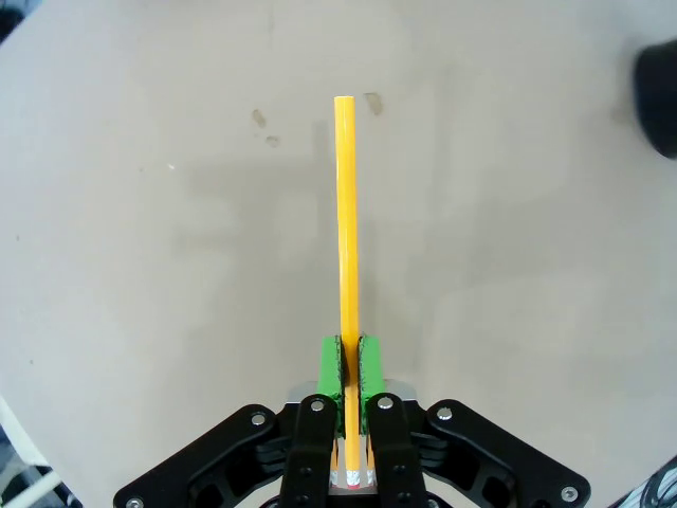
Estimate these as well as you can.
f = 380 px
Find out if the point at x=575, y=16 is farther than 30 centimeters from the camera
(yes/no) No.
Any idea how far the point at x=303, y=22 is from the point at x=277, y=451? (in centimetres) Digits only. 18.8
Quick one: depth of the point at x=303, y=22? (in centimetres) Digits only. 16.9
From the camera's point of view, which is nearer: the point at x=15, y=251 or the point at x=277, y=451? point at x=277, y=451
